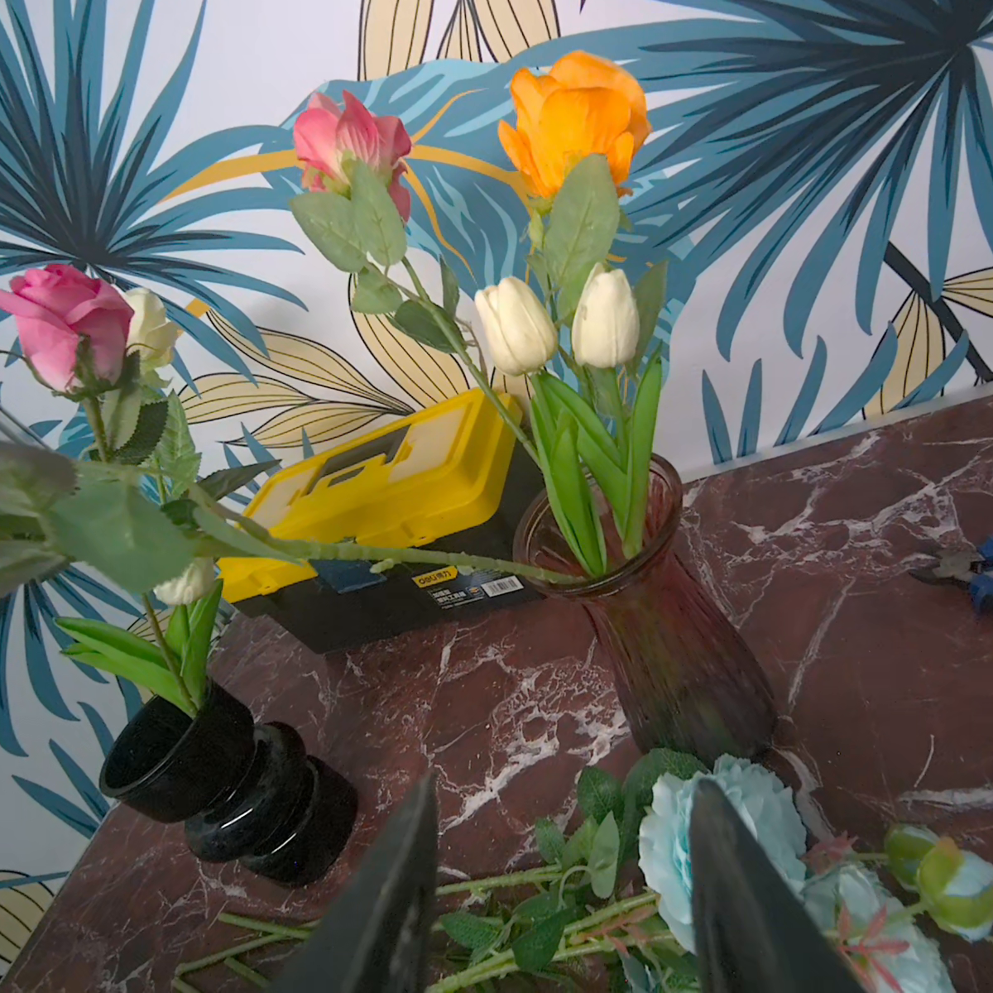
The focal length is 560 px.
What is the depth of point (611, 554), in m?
0.334
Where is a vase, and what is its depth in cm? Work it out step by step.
Pixel: (216, 770)
Edges: (133, 717), (338, 855)
Size in pixels = √((338 - 133)² + (855 - 717)²) = 247 px
Real size ≈ 20.1 cm
Depth = focal length × real size / size in pixels = 560 × 20.1 / 247 = 45.6 cm
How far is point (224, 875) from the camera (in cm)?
53.7
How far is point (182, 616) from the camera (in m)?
0.400
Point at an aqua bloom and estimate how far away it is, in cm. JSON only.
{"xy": [657, 832], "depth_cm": 24.8}
